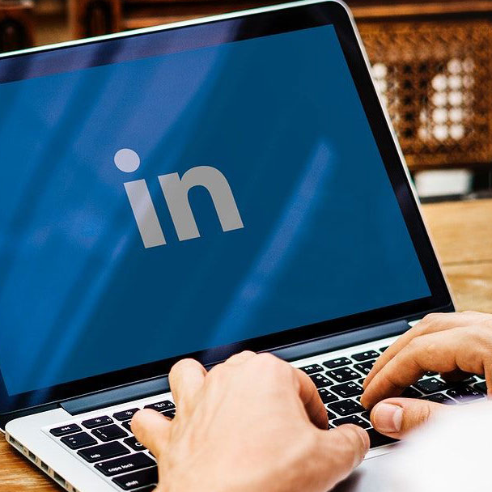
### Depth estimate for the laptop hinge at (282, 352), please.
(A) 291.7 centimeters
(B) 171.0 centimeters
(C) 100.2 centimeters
C

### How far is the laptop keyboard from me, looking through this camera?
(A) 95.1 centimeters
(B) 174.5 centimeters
A

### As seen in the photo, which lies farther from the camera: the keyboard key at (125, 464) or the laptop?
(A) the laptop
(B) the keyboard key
A

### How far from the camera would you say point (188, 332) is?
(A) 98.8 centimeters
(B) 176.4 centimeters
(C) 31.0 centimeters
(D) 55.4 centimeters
A

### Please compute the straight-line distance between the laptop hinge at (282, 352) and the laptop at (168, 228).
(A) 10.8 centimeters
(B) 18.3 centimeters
A

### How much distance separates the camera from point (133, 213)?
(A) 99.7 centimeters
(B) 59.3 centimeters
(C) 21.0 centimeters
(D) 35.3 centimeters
A

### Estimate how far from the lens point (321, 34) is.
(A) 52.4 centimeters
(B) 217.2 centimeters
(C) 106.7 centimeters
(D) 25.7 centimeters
C

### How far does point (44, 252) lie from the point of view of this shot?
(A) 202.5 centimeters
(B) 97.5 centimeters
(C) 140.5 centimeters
B

